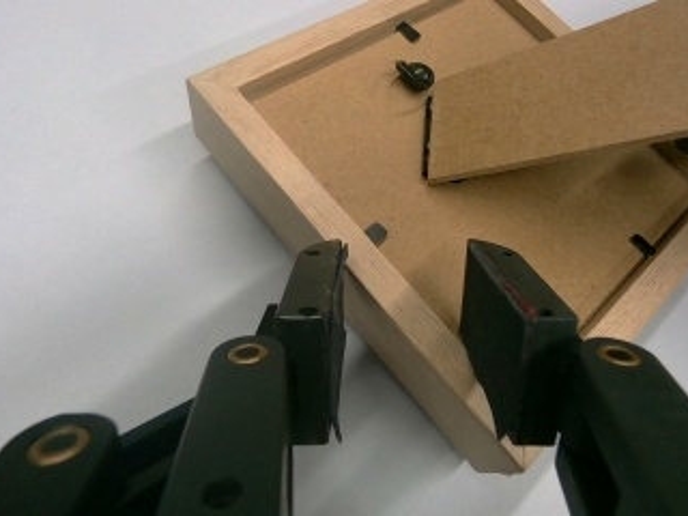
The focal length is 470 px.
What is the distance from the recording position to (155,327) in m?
0.122

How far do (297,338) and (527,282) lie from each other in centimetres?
3.7

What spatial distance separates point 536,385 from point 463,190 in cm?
6.5

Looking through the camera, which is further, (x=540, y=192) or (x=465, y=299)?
(x=540, y=192)

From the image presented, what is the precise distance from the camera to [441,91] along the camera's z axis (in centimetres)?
13.6

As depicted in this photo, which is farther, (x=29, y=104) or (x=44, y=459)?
(x=29, y=104)

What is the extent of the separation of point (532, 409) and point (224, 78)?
9.7cm

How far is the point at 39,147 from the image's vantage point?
137mm

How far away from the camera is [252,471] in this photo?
0.046 metres

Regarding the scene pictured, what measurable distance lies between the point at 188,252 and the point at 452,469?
92 mm

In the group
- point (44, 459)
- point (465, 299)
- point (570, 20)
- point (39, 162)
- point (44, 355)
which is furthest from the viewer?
point (570, 20)

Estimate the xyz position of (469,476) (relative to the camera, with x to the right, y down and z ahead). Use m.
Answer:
(0.033, 0.057, 0.121)

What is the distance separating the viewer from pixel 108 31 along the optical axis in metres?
0.160

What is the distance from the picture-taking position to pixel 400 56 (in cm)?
14.2

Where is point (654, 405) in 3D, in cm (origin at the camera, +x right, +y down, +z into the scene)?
(3.5, 1.6, 5.0)

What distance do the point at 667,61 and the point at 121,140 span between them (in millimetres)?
148

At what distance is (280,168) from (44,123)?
0.086 m

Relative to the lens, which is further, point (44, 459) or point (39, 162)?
point (39, 162)

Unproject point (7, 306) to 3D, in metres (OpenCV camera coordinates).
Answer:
(-0.083, 0.012, 0.117)

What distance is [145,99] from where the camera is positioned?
151 mm

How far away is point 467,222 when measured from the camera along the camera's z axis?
0.374 feet

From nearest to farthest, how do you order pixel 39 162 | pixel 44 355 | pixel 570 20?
pixel 44 355 < pixel 39 162 < pixel 570 20

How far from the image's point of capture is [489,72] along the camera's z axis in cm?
13.0
